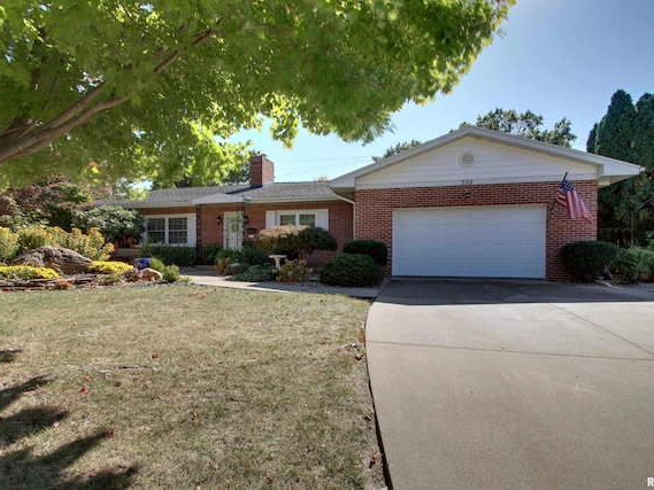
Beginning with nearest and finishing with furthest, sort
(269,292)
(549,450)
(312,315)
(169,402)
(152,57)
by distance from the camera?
(549,450) → (169,402) → (152,57) → (312,315) → (269,292)

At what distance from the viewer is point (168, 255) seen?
1548 cm

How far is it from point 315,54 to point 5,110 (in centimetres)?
384

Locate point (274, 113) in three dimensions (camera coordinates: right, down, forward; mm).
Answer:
(-795, -1976, 5622)

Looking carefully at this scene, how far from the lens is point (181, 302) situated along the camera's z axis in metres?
7.23

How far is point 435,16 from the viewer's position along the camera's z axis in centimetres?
316

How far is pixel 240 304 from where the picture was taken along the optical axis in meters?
7.07

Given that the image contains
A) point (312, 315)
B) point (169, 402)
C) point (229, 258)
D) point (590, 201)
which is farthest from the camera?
point (229, 258)

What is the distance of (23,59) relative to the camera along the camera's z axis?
4069 mm

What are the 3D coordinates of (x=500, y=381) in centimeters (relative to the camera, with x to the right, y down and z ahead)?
(164, 130, 361)

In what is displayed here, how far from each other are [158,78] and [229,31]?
69.5 inches

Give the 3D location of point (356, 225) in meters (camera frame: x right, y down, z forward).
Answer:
(0.97, -0.63, 12.34)

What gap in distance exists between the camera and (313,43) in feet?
10.4

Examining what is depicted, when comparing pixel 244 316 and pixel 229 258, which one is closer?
pixel 244 316

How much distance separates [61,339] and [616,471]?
594 cm

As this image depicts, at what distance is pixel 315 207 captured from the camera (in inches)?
598

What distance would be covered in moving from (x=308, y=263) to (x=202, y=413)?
38.7 feet

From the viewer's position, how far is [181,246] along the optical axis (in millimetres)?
16521

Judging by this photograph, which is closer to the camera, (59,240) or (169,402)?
(169,402)

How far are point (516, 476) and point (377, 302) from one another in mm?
5093

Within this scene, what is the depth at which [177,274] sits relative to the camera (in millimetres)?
9843

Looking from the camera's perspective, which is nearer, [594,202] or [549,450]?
[549,450]

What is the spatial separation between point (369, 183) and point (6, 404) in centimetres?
1053
